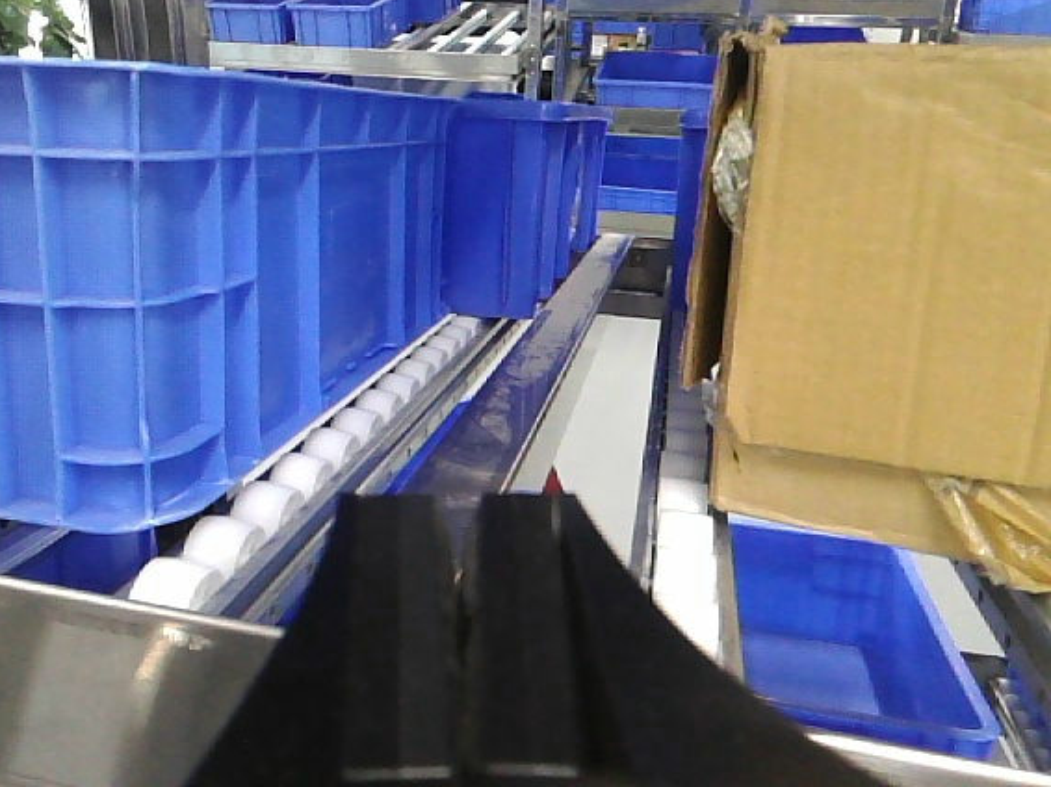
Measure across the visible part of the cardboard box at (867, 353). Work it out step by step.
Actual size ≈ 21.3 cm
Edge pixels: (867, 47), (867, 535)
Apparent size = 535 - 47 = 488 px
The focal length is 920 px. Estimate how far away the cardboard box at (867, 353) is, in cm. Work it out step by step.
Distance = focal length · actual size / apparent size = 920 · 21.3 / 488 = 40.2 cm
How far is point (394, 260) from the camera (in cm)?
62.7
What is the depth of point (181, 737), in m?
0.286
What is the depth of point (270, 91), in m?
0.416
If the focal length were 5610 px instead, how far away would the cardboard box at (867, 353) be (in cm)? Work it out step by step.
Distance = focal length · actual size / apparent size = 5610 · 21.3 / 488 = 244.9 cm
